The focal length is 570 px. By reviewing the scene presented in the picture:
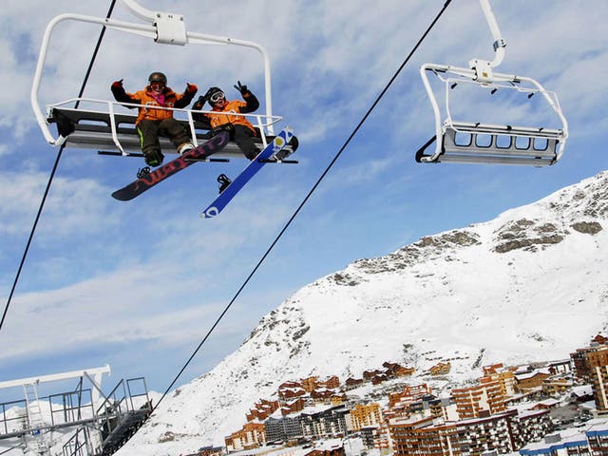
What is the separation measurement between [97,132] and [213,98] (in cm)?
163

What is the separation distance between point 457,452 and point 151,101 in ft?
134

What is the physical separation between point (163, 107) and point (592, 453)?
1302 inches

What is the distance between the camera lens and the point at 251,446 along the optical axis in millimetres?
65000

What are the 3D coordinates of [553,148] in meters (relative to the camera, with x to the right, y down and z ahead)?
(2.80, -0.89, 6.41)

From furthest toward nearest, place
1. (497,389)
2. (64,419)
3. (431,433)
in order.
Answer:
(497,389) > (431,433) > (64,419)

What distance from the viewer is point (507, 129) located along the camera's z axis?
6.09 metres

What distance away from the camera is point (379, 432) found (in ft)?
161

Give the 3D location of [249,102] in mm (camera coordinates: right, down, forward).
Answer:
(-662, -1525, 6930)

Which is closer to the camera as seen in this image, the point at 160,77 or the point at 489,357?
the point at 160,77

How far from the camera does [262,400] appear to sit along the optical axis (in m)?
78.2

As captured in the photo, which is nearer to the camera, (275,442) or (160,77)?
(160,77)

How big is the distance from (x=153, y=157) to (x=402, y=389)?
222 ft

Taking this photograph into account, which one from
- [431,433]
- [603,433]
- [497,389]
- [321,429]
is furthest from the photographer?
[321,429]

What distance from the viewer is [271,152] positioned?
629 centimetres

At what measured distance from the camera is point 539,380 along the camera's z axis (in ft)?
182

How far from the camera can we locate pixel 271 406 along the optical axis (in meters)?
76.2

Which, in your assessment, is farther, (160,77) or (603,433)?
(603,433)

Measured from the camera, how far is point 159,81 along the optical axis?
6.38m

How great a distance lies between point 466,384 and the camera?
62.4 metres

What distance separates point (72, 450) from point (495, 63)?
1186 cm

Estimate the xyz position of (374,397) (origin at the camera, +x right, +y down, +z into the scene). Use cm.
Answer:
(859, 2059, 6944)

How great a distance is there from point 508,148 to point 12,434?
11140 millimetres
